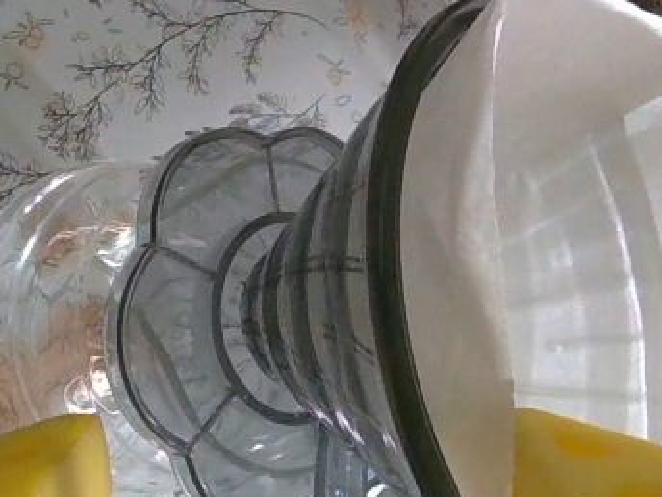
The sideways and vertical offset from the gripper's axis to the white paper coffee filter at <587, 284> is 6 cm right and 2 cm down.
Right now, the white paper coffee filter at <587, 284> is 10 cm from the gripper tips.
